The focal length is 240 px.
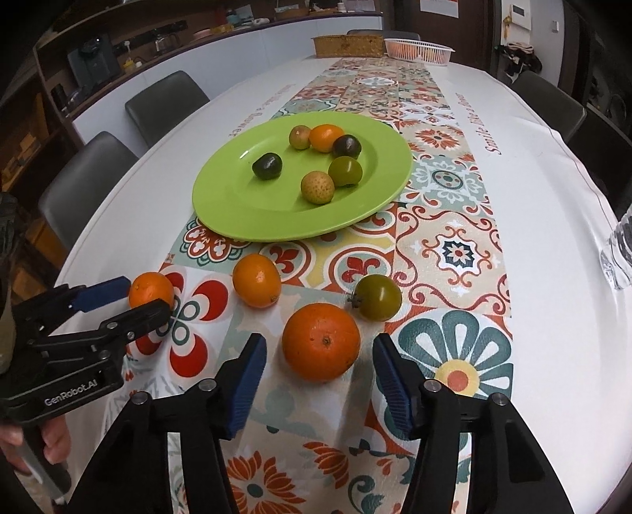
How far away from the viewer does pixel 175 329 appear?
0.511ft

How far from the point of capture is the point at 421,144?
235 millimetres

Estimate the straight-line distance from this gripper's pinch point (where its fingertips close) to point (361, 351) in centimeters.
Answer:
2.4

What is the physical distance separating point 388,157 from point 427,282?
0.122 meters

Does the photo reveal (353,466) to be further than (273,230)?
No

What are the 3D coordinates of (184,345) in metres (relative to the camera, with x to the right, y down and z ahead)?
(-0.096, 0.052, 0.148)

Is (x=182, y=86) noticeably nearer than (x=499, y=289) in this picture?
No

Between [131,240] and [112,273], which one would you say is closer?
[112,273]

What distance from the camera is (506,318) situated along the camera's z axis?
0.414 feet

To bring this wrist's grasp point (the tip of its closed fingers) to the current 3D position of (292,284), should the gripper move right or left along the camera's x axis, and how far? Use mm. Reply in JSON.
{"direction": "left", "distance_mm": 19}

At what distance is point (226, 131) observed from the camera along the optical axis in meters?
0.327

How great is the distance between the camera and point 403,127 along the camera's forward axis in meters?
0.260

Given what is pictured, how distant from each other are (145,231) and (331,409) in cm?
26.3

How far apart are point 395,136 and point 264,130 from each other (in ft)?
0.521

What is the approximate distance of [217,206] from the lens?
0.196 m

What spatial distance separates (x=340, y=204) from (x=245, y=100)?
0.441 m

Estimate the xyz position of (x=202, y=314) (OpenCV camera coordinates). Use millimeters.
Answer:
(-85, 30, 160)

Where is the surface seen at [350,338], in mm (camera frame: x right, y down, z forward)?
(15, 31, 112)

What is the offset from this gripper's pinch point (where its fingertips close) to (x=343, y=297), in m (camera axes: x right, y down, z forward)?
(0.014, -0.021, 0.023)

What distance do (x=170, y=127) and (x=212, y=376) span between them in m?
1.023

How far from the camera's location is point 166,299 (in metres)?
0.151

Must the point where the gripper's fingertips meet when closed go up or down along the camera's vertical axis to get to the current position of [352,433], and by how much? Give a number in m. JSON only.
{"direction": "down", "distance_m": 0.050}

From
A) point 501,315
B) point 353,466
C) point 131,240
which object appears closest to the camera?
point 353,466

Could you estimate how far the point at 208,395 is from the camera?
69mm

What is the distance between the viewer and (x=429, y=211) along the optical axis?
18.0 cm

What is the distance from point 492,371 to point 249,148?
310 millimetres

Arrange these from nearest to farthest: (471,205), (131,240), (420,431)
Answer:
1. (420,431)
2. (471,205)
3. (131,240)
